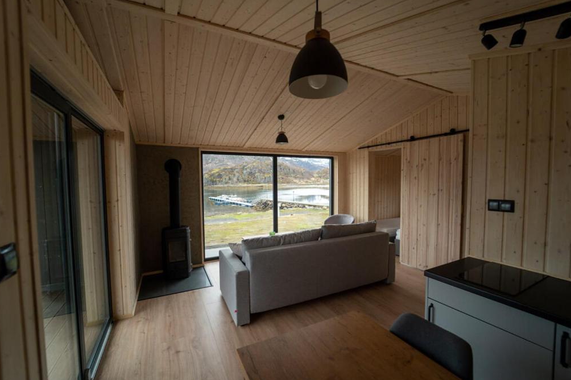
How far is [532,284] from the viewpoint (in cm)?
160

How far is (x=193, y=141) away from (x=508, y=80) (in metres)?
4.32

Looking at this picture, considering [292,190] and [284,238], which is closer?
[284,238]

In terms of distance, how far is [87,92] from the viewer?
5.58 feet

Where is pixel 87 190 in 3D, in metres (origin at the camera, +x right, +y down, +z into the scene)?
(-1.78, 0.00, 2.22)

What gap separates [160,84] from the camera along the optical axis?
9.67 feet

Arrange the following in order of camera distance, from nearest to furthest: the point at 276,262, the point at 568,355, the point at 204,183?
the point at 568,355
the point at 276,262
the point at 204,183

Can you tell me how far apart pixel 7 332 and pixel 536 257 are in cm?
304

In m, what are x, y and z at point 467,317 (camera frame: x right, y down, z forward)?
(1.17, 0.82, 1.60)

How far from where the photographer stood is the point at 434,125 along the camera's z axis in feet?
14.2

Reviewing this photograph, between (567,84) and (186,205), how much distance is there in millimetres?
5006

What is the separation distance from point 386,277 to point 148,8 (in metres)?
4.24

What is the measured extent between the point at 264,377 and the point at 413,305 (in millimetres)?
2847

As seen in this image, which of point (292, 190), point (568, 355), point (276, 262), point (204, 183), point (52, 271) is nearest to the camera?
point (568, 355)

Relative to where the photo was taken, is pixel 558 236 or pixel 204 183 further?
pixel 204 183

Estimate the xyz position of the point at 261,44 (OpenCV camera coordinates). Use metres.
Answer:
(-0.26, -1.56, 2.64)

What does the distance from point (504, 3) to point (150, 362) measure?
12.9ft

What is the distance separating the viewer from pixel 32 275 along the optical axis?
931mm

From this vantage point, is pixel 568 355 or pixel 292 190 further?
pixel 292 190

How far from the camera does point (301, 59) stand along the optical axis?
118 cm

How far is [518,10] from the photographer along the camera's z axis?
5.68ft

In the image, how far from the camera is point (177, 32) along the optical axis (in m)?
2.31

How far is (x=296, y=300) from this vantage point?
308 centimetres
